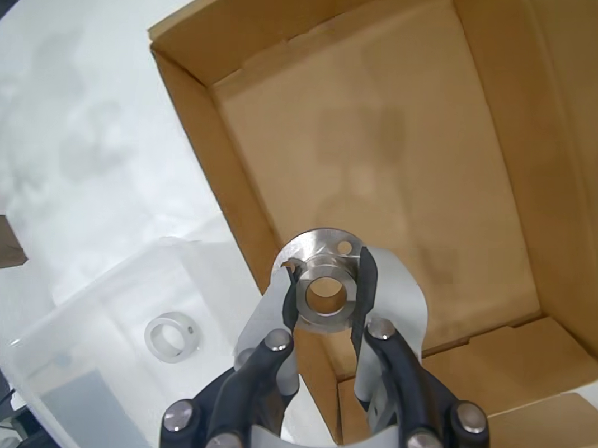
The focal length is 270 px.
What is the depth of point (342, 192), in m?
0.237
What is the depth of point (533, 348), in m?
0.219
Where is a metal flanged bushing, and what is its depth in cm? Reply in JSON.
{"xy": [319, 254], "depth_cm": 12.8}
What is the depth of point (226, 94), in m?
0.222
